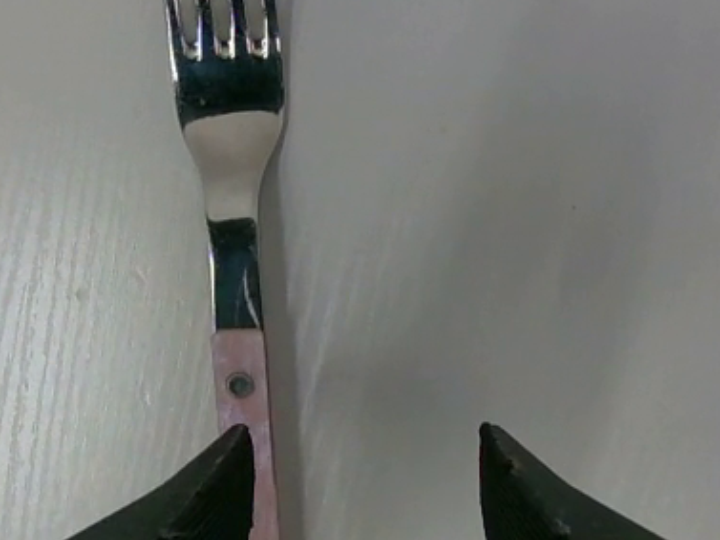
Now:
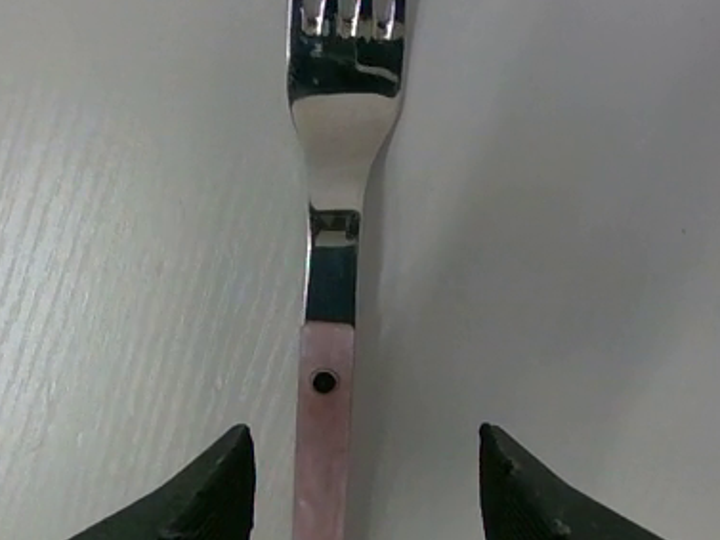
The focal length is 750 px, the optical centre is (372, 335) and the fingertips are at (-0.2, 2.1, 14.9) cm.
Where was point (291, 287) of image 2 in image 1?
[202, 297]
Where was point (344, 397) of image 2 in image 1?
[261, 400]
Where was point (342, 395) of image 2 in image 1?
[258, 398]
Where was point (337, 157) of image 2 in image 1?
[228, 170]
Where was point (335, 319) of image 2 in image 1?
[243, 325]
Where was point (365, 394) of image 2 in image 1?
[284, 395]
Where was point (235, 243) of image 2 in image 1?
[147, 261]
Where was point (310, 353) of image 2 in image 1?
[223, 359]
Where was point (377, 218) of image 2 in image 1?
[275, 223]
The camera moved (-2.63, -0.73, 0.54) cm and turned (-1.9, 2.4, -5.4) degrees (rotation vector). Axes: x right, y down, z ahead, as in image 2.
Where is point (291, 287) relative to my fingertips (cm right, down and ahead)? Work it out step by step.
In image 1: (202, 297)
Lens distortion: small
Without the rotation = (202, 297) rotated by (1.9, -2.4, 5.4) degrees = (174, 254)
Shift in x = 174 − 291 = -117 px
Pixels from centre = 174 − 372 = -198 px
Depth = (focal length × move right − pixels from centre × move ahead) ÷ shift = (750 × (-2.63) − (-198) × 0.54) ÷ (-117) = (-1972.5 − (-106.92)) ÷ (-117) = -1865.58 ÷ (-117) = 15.9 cm
Right of the camera = (x − centre x) × depth ÷ focal length = (291 − 372) × 15.9 ÷ 750 = -1.7 cm
Down from the camera = (y − centre y) × depth ÷ focal length = (287 − 335) × 15.9 ÷ 750 = -1.0 cm
Offset = (right, down, depth) − fingertips = (-1.7, -1.0, 15.9) − (-0.2, 2.1, 14.9) = (-1.5, -3.1, 1.0) cm
Between the fingers? no
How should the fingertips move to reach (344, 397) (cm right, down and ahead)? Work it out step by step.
In image 1: (261, 400)
Lens distortion: small
Without the rotation = (261, 400) rotated by (1.9, -2.4, 5.4) degrees = (224, 363)
Shift in x = 224 − 344 = -120 px
Pixels from centre = 224 − 372 = -148 px
Depth = (focal length × move right − pixels from centre × move ahead) ÷ shift = (750 × (-2.63) − (-148) × 0.54) ÷ (-120) = (-1972.5 − (-79.92)) ÷ (-120) = -1892.58 ÷ (-120) = 15.8 cm
Right of the camera = (x − centre x) × depth ÷ focal length = (344 − 372) × 15.8 ÷ 750 = -0.6 cm
Down from the camera = (y − centre y) × depth ÷ focal length = (397 − 335) × 15.8 ÷ 750 = 1.3 cm
Offset = (right, down, depth) − fingertips = (-0.6, 1.3, 15.8) − (-0.2, 2.1, 14.9) = (-0.4, -0.8, 0.9) cm
Between the fingers? maybe
